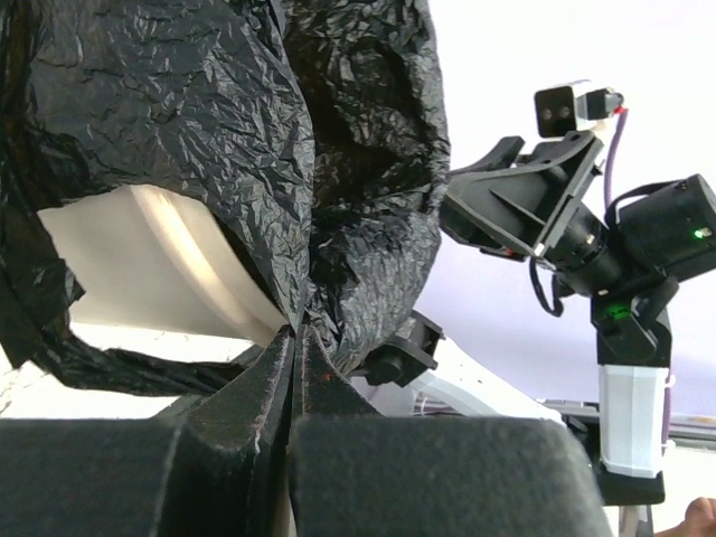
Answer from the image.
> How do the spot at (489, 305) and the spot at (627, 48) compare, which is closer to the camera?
The spot at (627, 48)
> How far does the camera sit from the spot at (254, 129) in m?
About 0.129 m
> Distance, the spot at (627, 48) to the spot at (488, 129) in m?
About 0.206 m
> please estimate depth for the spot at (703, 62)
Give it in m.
About 0.664 m
